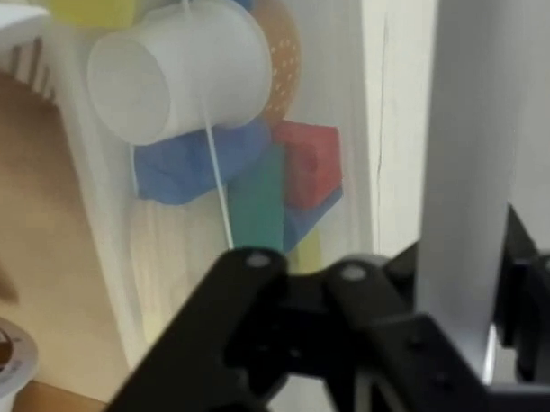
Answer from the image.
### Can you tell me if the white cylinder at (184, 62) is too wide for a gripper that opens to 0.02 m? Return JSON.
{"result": true}

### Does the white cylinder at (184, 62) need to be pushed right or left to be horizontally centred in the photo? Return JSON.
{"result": "right"}

